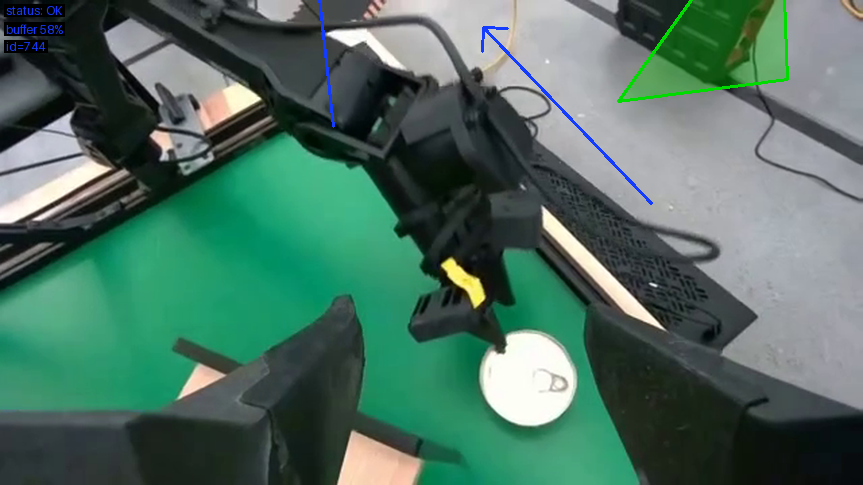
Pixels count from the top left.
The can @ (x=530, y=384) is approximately 8.6 cm in width.
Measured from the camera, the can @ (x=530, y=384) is 39.1 cm away.
